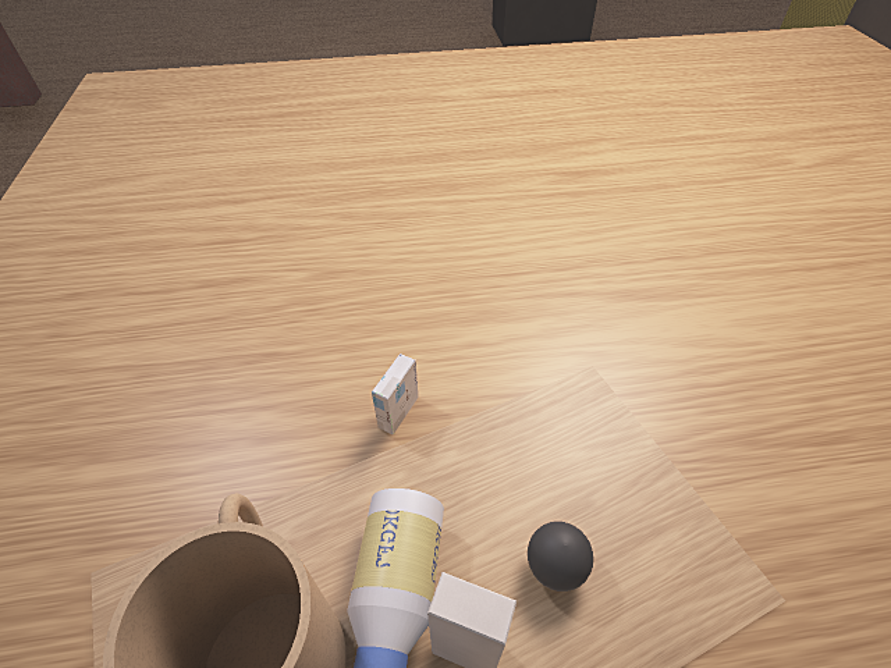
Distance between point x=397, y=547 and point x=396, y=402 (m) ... 0.118
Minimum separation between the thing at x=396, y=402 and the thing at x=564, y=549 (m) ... 0.136
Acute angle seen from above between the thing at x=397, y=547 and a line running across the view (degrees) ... 83
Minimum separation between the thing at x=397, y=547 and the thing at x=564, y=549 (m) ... 0.058
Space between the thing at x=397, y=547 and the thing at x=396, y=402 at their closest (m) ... 0.068
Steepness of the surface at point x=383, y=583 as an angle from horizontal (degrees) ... 7
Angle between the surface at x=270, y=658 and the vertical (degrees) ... 90
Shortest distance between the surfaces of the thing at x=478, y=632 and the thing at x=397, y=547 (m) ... 0.005
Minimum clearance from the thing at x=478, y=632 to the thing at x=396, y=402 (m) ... 0.143
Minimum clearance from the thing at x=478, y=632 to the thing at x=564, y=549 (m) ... 0.040
